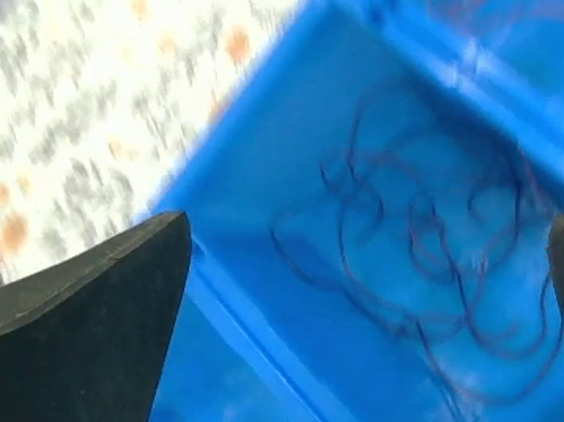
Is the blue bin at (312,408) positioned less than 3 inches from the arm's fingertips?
no
